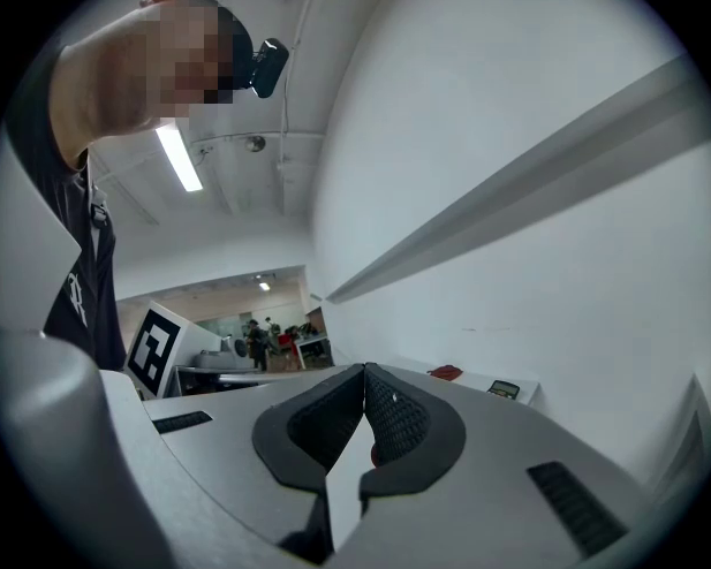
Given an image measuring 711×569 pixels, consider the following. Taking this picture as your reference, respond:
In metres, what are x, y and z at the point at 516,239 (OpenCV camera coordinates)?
(0.504, -0.140, 0.417)

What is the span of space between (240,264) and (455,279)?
8.826ft

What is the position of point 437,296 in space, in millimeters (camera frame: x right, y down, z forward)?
(402, 61, 809)

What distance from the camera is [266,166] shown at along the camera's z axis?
5.655ft

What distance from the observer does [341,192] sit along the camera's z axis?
134.1 centimetres

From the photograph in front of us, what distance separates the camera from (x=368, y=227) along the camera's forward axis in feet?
3.411

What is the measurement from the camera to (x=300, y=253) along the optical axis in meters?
2.712

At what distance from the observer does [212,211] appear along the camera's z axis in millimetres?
2160

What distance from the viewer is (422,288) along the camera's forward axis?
898 millimetres

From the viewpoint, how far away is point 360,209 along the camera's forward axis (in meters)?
1.094

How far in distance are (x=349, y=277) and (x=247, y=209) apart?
2253 millimetres

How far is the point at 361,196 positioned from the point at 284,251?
1.950 m

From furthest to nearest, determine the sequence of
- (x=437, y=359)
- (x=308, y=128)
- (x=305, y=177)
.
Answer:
(x=305, y=177) → (x=308, y=128) → (x=437, y=359)

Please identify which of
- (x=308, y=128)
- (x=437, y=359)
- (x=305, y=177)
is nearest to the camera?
(x=437, y=359)

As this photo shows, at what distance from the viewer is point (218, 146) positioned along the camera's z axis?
120.3cm

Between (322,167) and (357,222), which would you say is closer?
(357,222)

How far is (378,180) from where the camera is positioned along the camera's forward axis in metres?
0.849

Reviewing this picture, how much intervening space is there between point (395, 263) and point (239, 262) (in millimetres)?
2338

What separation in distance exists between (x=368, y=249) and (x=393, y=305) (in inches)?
16.67

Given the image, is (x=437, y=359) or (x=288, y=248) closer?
(x=437, y=359)

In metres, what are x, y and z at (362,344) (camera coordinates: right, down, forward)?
(0.073, 0.645, 1.803)

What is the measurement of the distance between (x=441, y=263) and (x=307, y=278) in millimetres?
2252

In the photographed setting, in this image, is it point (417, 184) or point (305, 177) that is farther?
point (305, 177)
